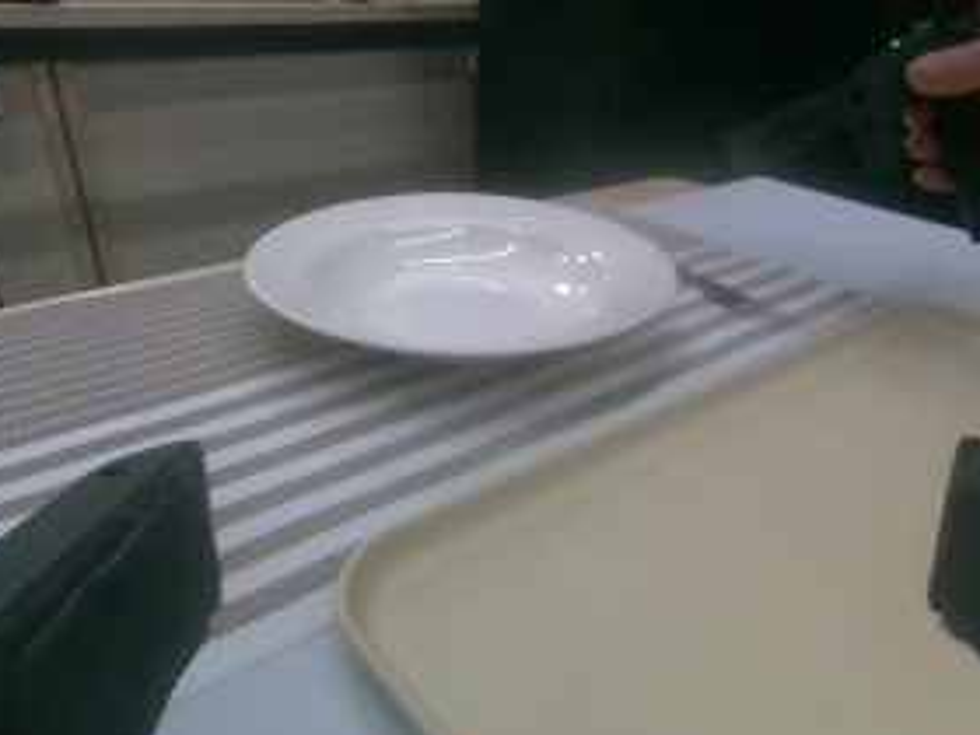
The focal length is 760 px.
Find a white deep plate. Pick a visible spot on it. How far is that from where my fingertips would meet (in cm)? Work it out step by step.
Where the fingertips would meet: pixel (558, 470), depth ≈ 11.4 cm
White deep plate: pixel (460, 271), depth ≈ 44.0 cm
Forward = object depth - fingertip depth = 44.0 - 11.4 = 32.6 cm
Right of the fingertips ≈ -2.9 cm
Down from the fingertips ≈ -9.4 cm
Total distance = √(forward² + right² + down²) = √(32.6² + (-2.9)² + (-9.4)²) = 34.1 cm
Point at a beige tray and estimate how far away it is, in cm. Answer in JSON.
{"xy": [803, 579], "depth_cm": 24.3}
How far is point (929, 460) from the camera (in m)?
0.304
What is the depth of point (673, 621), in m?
0.225
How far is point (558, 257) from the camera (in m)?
0.434
